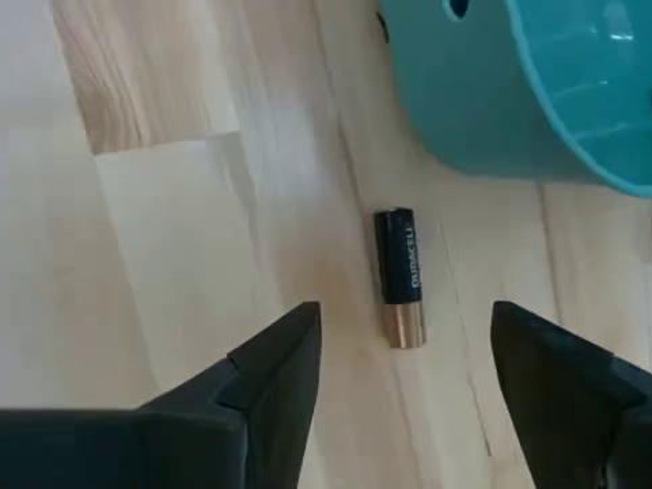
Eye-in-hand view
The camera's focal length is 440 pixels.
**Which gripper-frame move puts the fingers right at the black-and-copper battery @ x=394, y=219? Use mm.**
0 millimeters to the left, 12 millimeters up and 48 millimeters forward.

